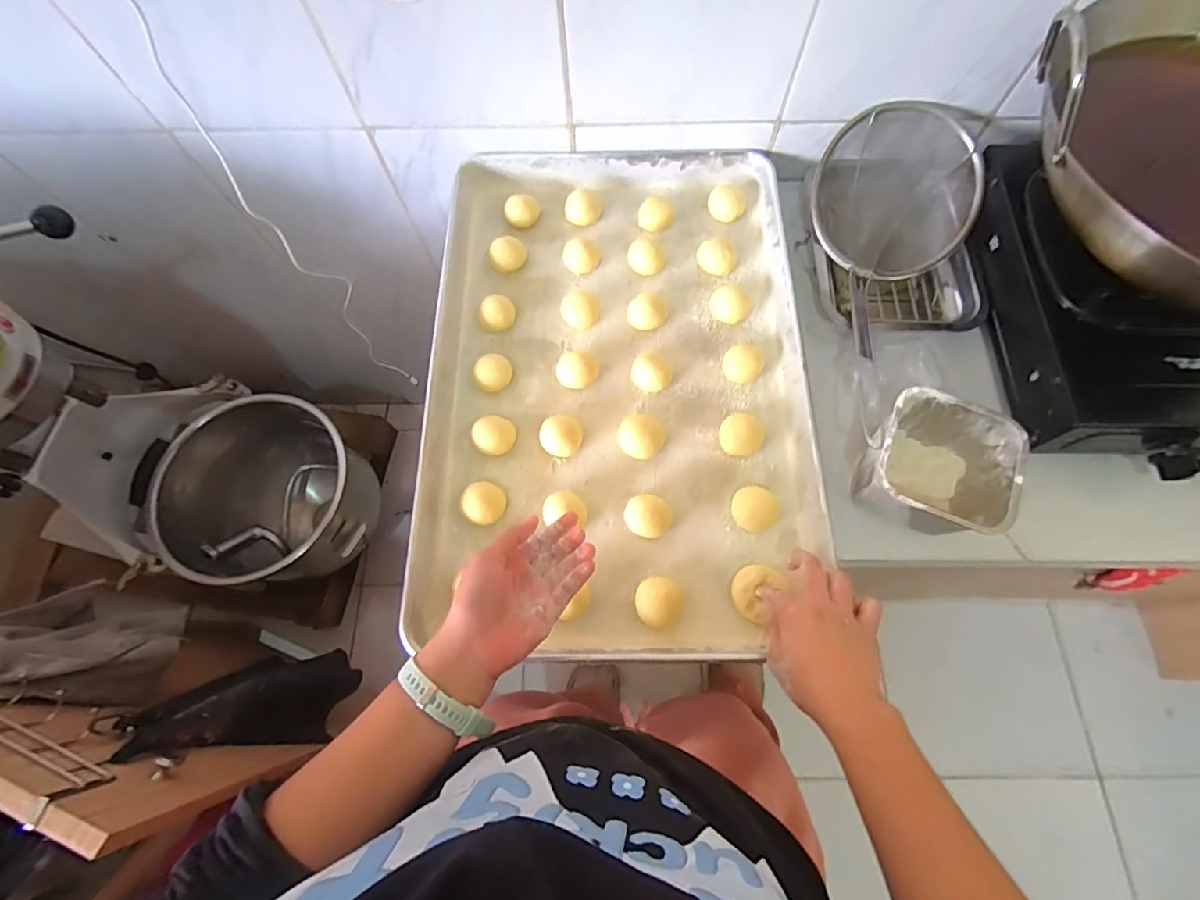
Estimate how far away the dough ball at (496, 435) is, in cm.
55.8
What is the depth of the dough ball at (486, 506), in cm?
53.1
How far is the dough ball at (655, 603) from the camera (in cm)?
49.5
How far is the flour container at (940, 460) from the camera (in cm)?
50.3
